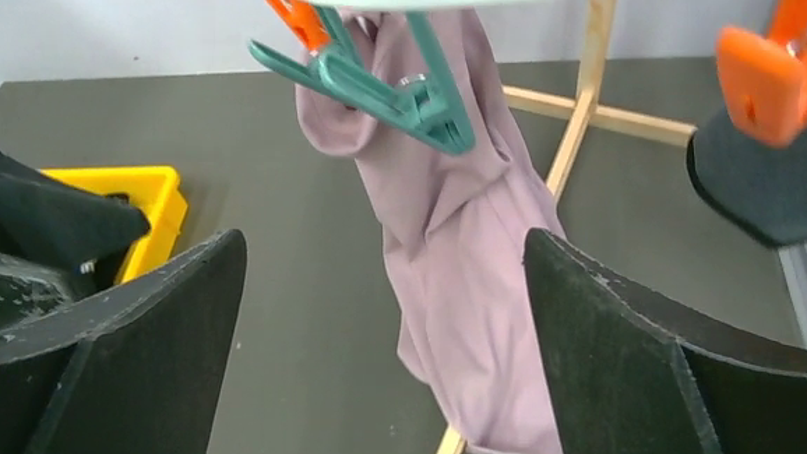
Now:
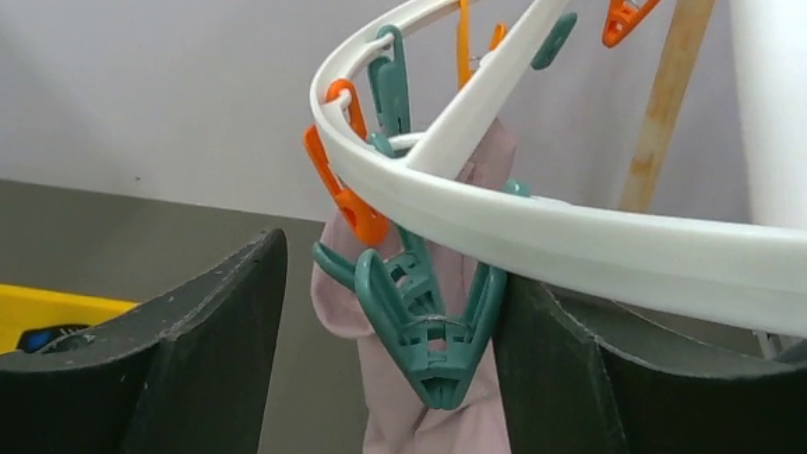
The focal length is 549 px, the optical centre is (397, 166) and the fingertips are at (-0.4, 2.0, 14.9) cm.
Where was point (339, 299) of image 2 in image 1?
[328, 125]
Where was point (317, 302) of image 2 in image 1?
[307, 130]
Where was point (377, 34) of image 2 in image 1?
out of view
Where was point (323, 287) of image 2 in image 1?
[308, 114]
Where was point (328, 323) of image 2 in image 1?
[322, 147]
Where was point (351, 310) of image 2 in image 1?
[341, 133]
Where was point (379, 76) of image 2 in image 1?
out of view
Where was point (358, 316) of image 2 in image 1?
[349, 137]
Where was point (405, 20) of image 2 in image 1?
out of view
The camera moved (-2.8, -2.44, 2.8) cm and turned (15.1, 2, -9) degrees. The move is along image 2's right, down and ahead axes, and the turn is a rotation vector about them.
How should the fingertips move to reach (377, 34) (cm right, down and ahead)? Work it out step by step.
In image 1: out of view, so can't triangulate
Depth ≈ 27.9 cm
Right of the camera = (x − centre x) × depth / focal length = (377 − 397) × 27.9 / 549 = -1.0 cm
Down from the camera = (y − centre y) × depth / focal length = (34 − 166) × 27.9 / 549 = -6.7 cm
Offset = (right, down, depth) − fingertips = (-1.0, -6.7, 27.9) − (-0.4, 2.0, 14.9) = (-0.6, -8.7, 13.0) cm
Would closing now pinch that exact spot? no
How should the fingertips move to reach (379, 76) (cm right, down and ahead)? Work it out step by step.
In image 1: out of view, so can't triangulate
Depth ≈ 27.7 cm
Right of the camera = (x − centre x) × depth / focal length = (379 − 397) × 27.7 / 549 = -0.9 cm
Down from the camera = (y − centre y) × depth / focal length = (76 − 166) × 27.7 / 549 = -4.5 cm
Offset = (right, down, depth) − fingertips = (-0.9, -4.5, 27.7) − (-0.4, 2.0, 14.9) = (-0.5, -6.5, 12.8) cm
Would closing now pinch that exact spot? no
